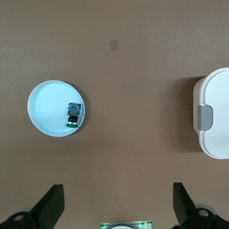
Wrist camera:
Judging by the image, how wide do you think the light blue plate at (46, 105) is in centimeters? 18.8
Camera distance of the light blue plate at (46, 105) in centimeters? 61.0
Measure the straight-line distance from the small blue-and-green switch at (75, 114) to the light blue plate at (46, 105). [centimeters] 10.9
